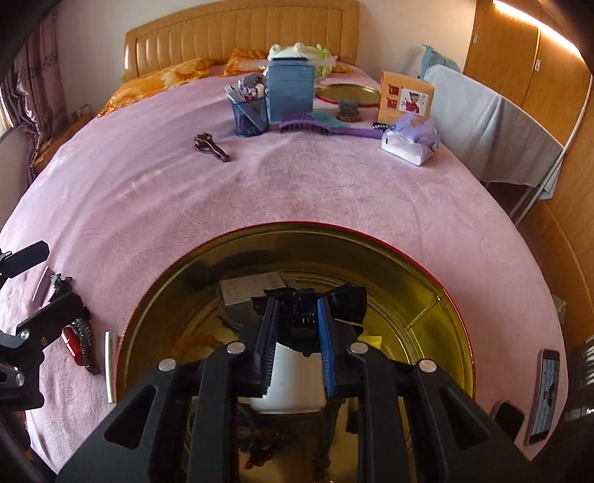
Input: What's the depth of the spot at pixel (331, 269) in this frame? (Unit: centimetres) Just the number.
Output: 23.1
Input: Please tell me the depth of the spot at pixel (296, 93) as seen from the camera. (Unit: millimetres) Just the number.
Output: 474
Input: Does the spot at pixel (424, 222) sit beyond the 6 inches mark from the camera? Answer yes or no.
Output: Yes
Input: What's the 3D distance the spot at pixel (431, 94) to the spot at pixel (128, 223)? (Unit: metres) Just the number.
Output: 0.691
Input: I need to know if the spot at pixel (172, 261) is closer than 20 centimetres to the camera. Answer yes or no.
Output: No
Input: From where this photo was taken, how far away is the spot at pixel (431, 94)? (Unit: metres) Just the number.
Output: 0.393
